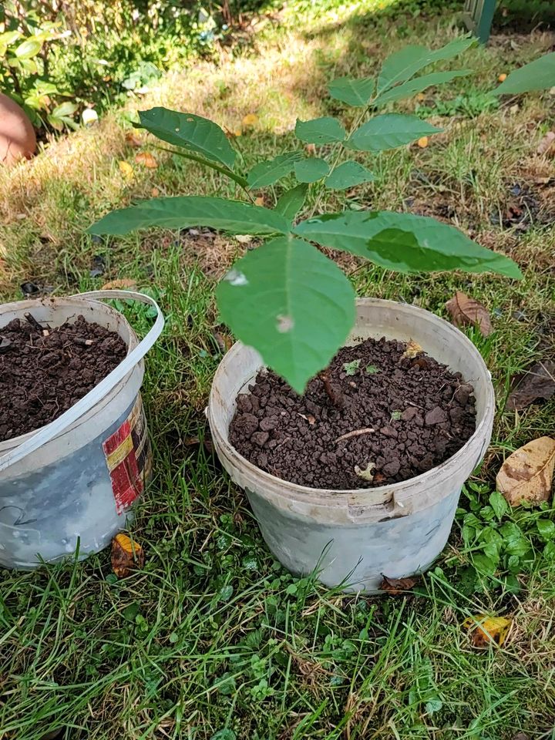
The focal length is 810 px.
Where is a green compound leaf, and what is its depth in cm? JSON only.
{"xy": [405, 243], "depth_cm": 54.7}
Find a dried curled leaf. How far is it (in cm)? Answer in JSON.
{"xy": [487, 630], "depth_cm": 80.1}
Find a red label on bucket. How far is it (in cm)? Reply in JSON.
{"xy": [129, 458], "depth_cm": 88.4}
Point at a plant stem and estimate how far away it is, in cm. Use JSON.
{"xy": [211, 165], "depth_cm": 60.6}
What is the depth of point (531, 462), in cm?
90.1
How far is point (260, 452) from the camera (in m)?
0.798
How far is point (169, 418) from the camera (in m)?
1.005
